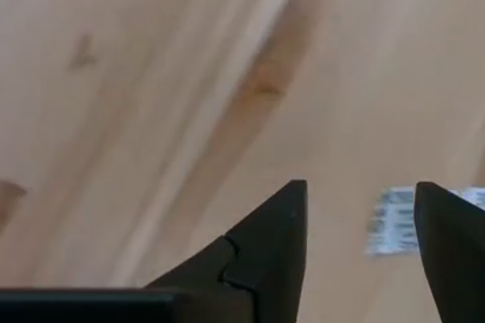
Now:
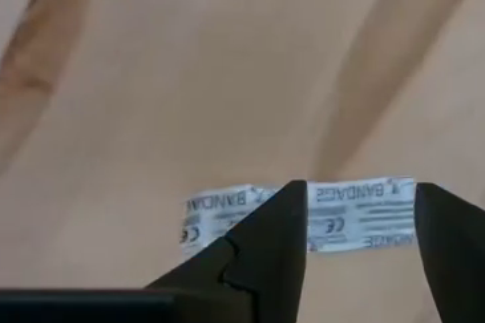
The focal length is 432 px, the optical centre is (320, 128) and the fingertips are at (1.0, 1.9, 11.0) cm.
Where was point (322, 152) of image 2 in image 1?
out of view
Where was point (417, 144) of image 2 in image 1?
out of view
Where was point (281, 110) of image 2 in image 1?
[454, 123]
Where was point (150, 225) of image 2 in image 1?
[345, 214]
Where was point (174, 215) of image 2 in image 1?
[365, 207]
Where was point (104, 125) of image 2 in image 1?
[317, 127]
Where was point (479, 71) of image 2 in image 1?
out of view
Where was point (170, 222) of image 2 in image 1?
[361, 213]
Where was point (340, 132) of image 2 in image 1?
out of view
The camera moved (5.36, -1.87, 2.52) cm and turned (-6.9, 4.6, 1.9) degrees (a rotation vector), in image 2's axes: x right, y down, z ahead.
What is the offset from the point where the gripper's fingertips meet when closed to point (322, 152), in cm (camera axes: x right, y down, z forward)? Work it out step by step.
In image 1: out of view, so can't triangulate
Depth ≈ 15.9 cm
Right of the camera = (x - centre x) × depth / focal length = (322 - 320) × 15.9 / 432 = 0.1 cm
Down from the camera = (y - centre y) × depth / focal length = (152 - 128) × 15.9 / 432 = 0.9 cm
From the fingertips = (right, down, depth) - fingertips = (0.1, 0.9, 15.9) - (1.0, 1.9, 11.0) = (-0.9, -1.0, 4.9) cm
Between the fingers? no
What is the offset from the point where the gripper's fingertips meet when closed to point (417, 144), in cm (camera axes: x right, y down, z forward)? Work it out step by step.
In image 1: out of view, so can't triangulate
Depth ≈ 17.1 cm
Right of the camera = (x - centre x) × depth / focal length = (417 - 320) × 17.1 / 432 = 3.8 cm
Down from the camera = (y - centre y) × depth / focal length = (144 - 128) × 17.1 / 432 = 0.6 cm
From the fingertips = (right, down, depth) - fingertips = (3.8, 0.6, 17.1) - (1.0, 1.9, 11.0) = (2.8, -1.3, 6.1) cm
Between the fingers? no
